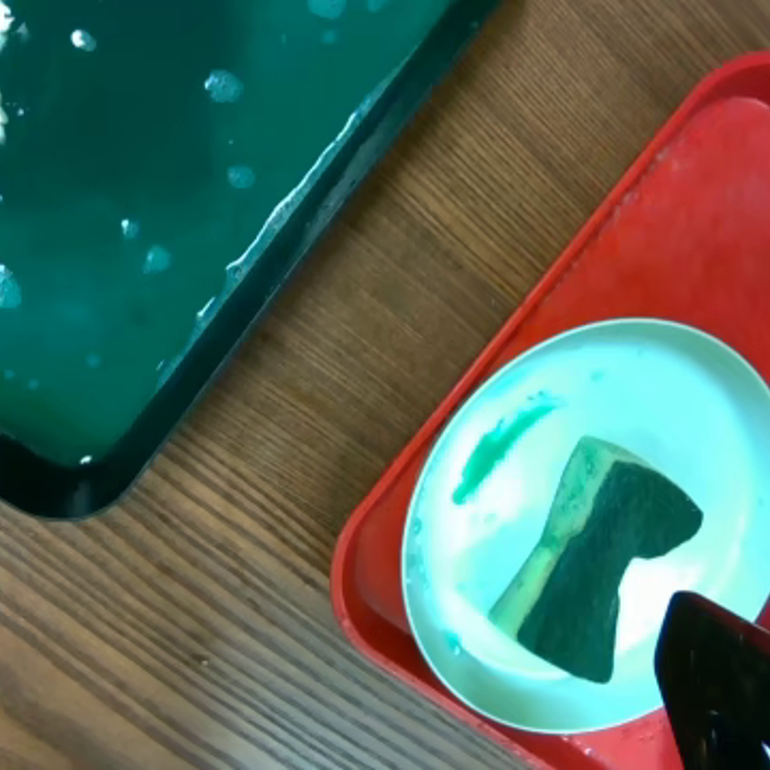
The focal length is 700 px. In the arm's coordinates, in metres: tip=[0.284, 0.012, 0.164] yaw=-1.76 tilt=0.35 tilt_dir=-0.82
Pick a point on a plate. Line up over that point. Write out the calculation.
Plate: at (642, 386)
Spot straight below the gripper: (214, 394)
Gap right in the picture ≈ 0.184 m
Gap up in the picture ≈ 0.000 m
Picture right, in the arm's axes = (cos(yaw), sin(yaw)) = (cos(-1.76), sin(-1.76)) = (-0.188, -0.982)
Picture up, in the arm's axes = (-sin(yaw), cos(yaw)) = (0.982, -0.188)
Move = gap right · picture right + gap up · picture up = 0.184 · (-0.188, -0.982) + 0.000 · (0.982, -0.188) = (-0.035, -0.181) m
New position = tip + move = (0.284, 0.012) + (-0.035, -0.181) = (0.249, -0.169) m
Distance to move = √((-0.035)² + (-0.181)²) = 0.184 m
Lined up before the move (within 0.02 m)? 0.184 ≥ 0.02, so no
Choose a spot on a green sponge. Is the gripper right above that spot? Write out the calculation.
Green sponge: at (623, 514)
Spot straight below the gripper: (214, 394)
Gap right in the picture ≈ 0.161 m
Gap up in the picture ≈ -0.048 m
Picture right, in the arm's axes = (cos(yaw), sin(yaw)) = (cos(-1.76), sin(-1.76)) = (-0.188, -0.982)
Picture up, in the arm's axes = (-sin(yaw), cos(yaw)) = (0.982, -0.188)
Move = gap right · picture right + gap up · picture up = 0.161 · (-0.188, -0.982) + (-0.048) · (0.982, -0.188) = (-0.077, -0.149) m
New position = tip + move = (0.284, 0.012) + (-0.077, -0.149) = (0.207, -0.137) m
Distance to move = √((-0.077)² + (-0.149)²) = 0.168 m
Lined up (within 0.02 m)? 0.168 ≥ 0.02, so no
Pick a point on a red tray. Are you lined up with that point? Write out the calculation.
Red tray: at (762, 214)
Spot straight below the gripper: (214, 394)
Gap right in the picture ≈ 0.235 m
Gap up in the picture ≈ 0.074 m
Picture right, in the arm's axes = (cos(yaw), sin(yaw)) = (cos(-1.76), sin(-1.76)) = (-0.188, -0.982)
Picture up, in the arm's axes = (-sin(yaw), cos(yaw)) = (0.982, -0.188)
Move = gap right · picture right + gap up · picture up = 0.235 · (-0.188, -0.982) + 0.074 · (0.982, -0.188) = (0.028, -0.245) m
New position = tip + move = (0.284, 0.012) + (0.028, -0.245) = (0.312, -0.233) m
Distance to move = √(0.028² + (-0.245)²) = 0.247 m
Lined up (within 0.02 m)? 0.247 ≥ 0.02, so no
